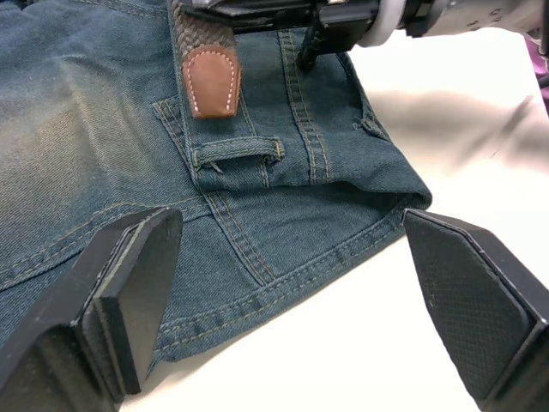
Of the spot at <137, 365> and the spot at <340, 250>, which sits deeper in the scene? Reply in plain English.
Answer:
It's the spot at <340, 250>.
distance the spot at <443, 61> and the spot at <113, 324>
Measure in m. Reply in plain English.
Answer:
That's roughly 0.367 m.
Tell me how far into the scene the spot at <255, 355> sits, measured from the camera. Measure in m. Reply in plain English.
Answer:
About 0.177 m from the camera.
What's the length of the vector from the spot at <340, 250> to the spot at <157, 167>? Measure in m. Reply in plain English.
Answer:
Around 0.124 m.
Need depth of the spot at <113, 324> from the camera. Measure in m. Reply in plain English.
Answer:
I'd estimate 0.062 m.
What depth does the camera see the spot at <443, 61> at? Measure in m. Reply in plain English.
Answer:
0.326 m, roughly.
